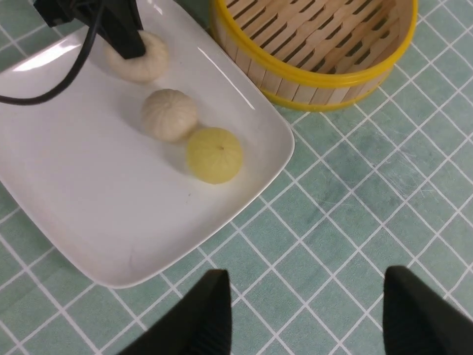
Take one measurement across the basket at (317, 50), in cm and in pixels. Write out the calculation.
Real size ≈ 18.1 cm
Opposite edges: (229, 55), (401, 55)
Apparent size = 401 − 229 = 172 px
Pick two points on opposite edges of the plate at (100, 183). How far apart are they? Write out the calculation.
Real size ≈ 24.4 cm
Opposite edges: (28, 215), (227, 57)
Apparent size = √((227 − 28)² + (215 − 57)²) = 254 px
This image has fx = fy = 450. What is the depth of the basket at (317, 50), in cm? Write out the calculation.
Distance = focal length × real size / apparent size = 450 × 18.1 / 172 = 47.4 cm
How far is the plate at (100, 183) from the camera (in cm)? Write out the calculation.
Distance = focal length × real size / apparent size = 450 × 24.4 / 254 = 43.2 cm
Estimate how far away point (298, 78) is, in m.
0.440
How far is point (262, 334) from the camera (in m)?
0.415
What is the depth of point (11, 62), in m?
0.446
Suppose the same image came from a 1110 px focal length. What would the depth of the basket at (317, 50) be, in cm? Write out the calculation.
Distance = focal length × real size / apparent size = 1110 × 18.1 / 172 = 116.8 cm
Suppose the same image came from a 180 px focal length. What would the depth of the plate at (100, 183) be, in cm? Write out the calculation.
Distance = focal length × real size / apparent size = 180 × 24.4 / 254 = 17.3 cm
